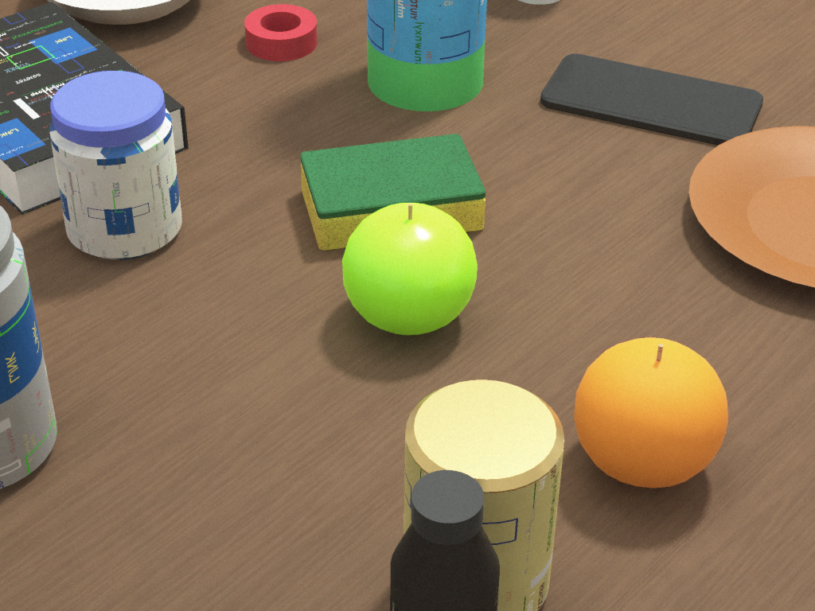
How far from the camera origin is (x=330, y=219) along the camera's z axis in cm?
96.7

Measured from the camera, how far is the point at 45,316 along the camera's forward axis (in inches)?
36.59

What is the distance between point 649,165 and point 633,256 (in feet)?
0.355

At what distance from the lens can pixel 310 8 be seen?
123.4 centimetres

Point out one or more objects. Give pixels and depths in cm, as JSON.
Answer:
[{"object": "jar", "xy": [115, 165], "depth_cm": 92.0}, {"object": "bottle", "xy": [445, 550], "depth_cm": 62.1}]

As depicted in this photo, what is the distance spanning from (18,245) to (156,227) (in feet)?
0.647

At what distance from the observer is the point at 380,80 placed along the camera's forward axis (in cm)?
111.6

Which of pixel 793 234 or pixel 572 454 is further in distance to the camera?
pixel 793 234

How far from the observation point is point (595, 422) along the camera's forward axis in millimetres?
789

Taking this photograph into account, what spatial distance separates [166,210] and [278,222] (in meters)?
0.080

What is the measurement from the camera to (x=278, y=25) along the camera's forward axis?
119.8cm

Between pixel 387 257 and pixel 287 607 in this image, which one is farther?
pixel 387 257

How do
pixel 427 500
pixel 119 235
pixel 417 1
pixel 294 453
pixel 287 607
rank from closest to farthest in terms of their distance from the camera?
pixel 427 500
pixel 287 607
pixel 294 453
pixel 119 235
pixel 417 1

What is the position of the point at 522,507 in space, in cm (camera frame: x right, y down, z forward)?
(5.2, 9.2, 68.5)

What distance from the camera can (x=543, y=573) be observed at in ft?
2.406

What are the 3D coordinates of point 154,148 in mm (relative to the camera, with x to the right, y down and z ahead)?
(-156, -97, 929)

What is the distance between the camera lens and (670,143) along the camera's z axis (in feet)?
3.558

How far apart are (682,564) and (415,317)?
0.697 feet
